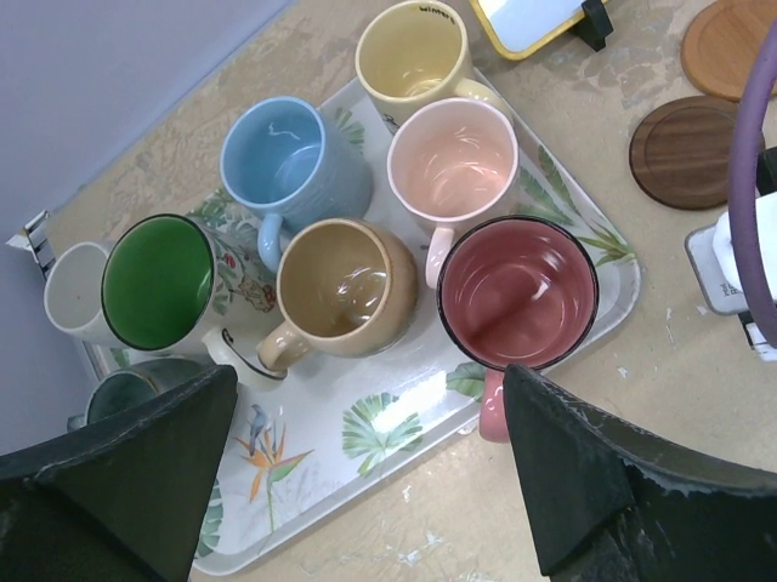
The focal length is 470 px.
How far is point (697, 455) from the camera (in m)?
0.079
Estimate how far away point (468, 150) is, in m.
0.359
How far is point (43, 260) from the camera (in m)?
0.557
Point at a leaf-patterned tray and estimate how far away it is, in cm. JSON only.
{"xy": [344, 423], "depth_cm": 39.7}
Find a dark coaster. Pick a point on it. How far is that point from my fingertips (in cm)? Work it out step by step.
Where the fingertips would meet: at (368, 374), depth ≈ 14.8 cm
Dark coaster: at (681, 144), depth ≈ 35.5 cm
Forward = object depth − fingertip depth = 35.5 − 14.8 = 20.7 cm
Right of the fingertips ≈ 22.7 cm
Down from the fingertips ≈ -13.9 cm
Total distance = √(forward² + right² + down²) = √(20.7² + 22.7² + (-13.9)²) = 33.7 cm
